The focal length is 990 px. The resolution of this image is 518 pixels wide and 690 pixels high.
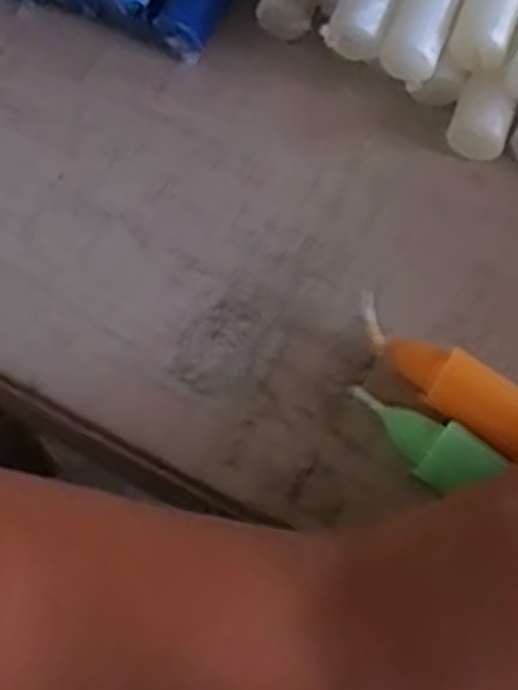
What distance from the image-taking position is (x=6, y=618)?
28.9 centimetres

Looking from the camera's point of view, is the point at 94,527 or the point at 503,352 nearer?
the point at 94,527

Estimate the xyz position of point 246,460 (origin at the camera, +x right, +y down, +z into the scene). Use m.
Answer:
(-0.004, 0.040, 0.348)

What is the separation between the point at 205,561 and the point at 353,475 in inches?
2.76

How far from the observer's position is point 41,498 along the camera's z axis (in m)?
0.303

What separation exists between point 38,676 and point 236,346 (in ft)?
0.421

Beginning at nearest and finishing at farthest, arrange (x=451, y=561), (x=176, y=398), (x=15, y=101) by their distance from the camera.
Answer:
(x=451, y=561), (x=176, y=398), (x=15, y=101)

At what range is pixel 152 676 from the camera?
29.2cm

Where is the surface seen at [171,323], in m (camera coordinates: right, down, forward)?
(-0.032, -0.008, 0.364)

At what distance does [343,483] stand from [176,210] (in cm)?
12.2

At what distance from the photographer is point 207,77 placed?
1.318ft

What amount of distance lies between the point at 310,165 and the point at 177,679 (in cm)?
19.8

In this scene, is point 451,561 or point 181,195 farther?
point 181,195

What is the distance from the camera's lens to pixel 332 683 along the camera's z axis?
0.931 feet

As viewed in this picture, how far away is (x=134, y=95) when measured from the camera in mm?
400

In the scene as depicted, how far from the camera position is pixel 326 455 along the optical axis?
346 mm

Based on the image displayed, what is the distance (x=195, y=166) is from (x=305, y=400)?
4.14 inches

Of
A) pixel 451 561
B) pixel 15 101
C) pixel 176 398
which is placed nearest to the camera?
pixel 451 561

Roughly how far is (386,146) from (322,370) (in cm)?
9.9

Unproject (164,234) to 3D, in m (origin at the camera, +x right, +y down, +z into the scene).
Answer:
(-0.036, -0.042, 0.376)

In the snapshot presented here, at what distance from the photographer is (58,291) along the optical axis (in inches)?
14.51

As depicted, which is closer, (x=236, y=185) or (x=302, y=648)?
(x=302, y=648)

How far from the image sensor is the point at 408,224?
1.250ft
